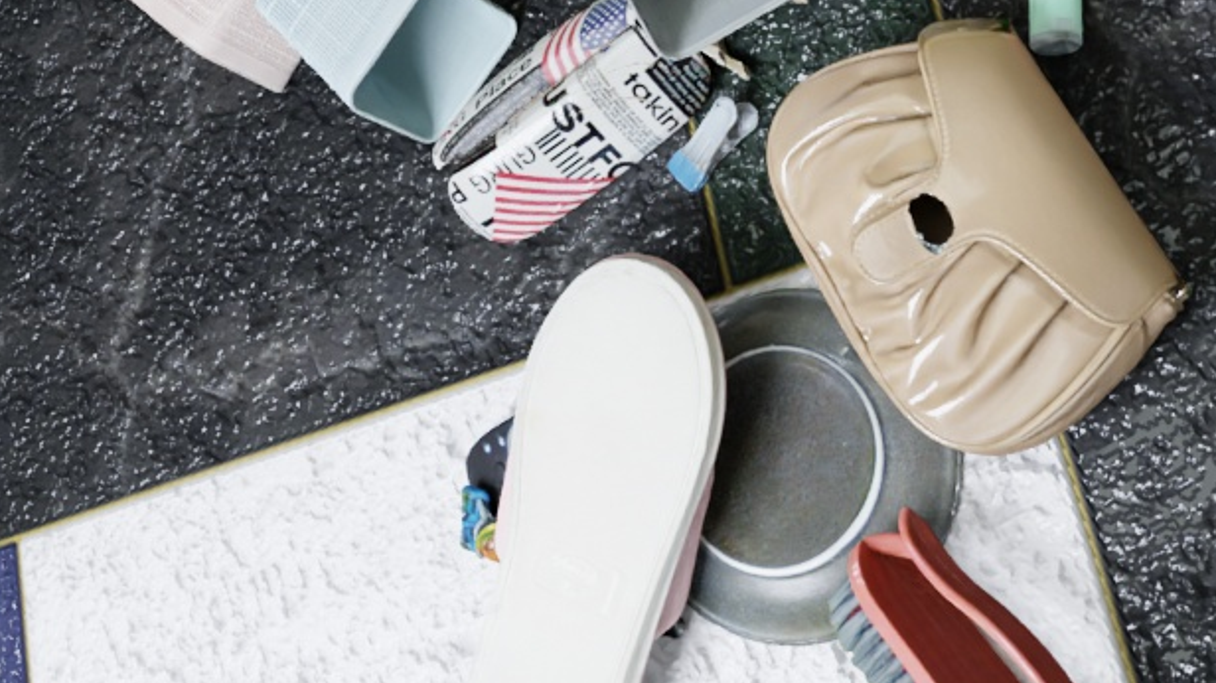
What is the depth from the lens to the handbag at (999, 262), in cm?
85.6
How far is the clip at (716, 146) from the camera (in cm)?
97.3
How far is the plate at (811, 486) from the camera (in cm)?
90.9
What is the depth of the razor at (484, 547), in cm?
94.2
